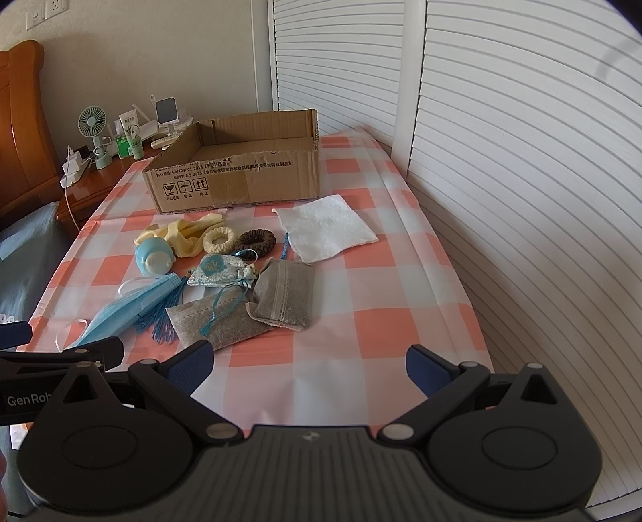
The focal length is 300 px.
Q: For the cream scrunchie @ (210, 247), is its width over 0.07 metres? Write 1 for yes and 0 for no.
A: 0
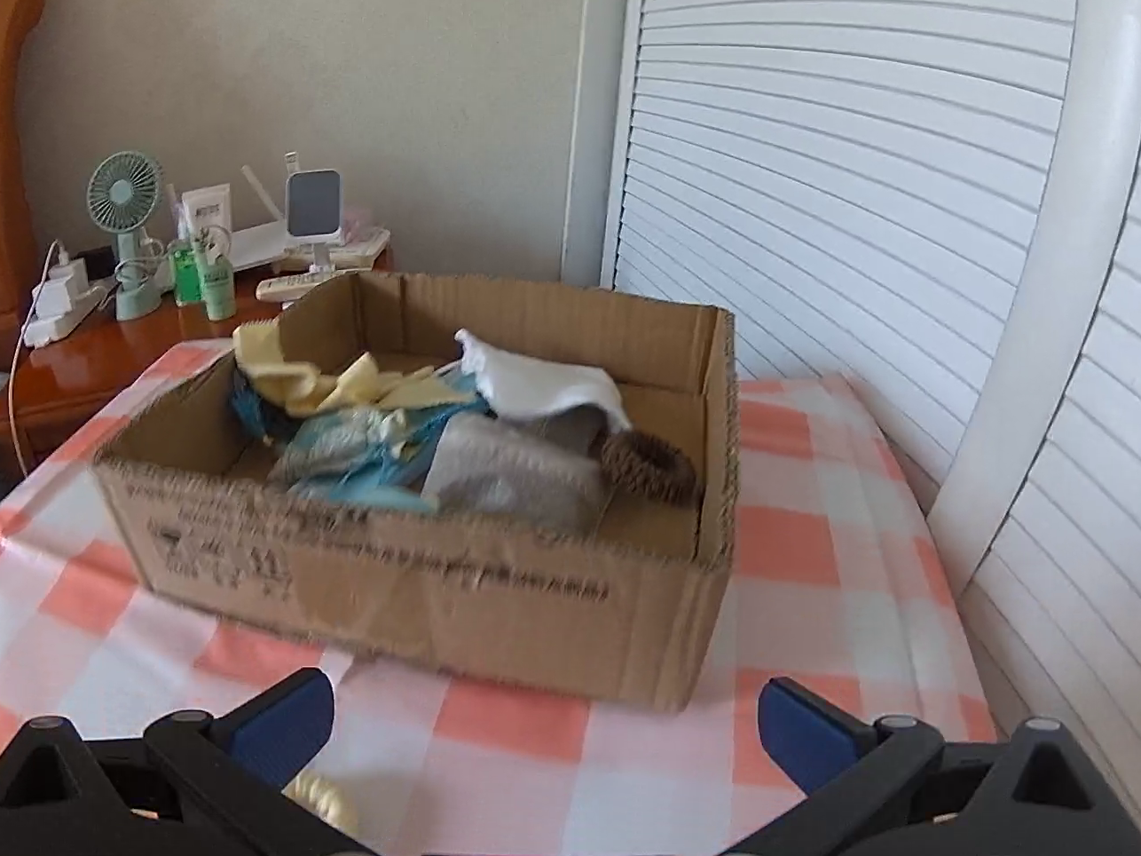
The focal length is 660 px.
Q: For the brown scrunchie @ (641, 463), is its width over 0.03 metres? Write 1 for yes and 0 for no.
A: 1
